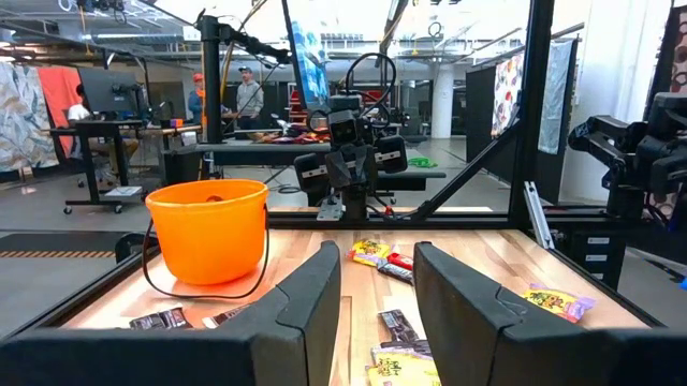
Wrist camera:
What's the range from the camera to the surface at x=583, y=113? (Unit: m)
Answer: 3.82 m.
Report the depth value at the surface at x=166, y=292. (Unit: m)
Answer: 0.51 m.
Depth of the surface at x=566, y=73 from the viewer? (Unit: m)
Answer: 3.58 m.
